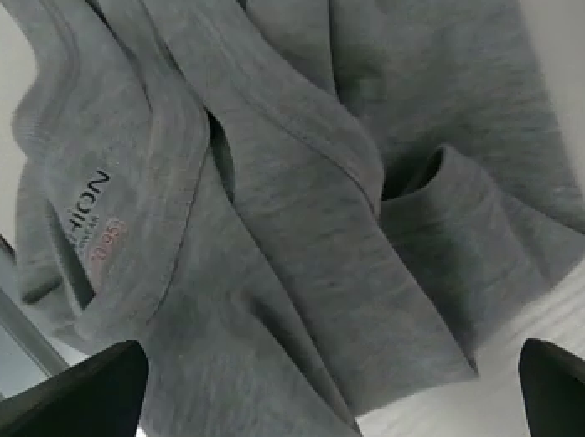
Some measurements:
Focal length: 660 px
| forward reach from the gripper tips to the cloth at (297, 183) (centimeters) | 4 |
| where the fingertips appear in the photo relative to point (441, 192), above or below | below |
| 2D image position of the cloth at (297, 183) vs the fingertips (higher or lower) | higher |
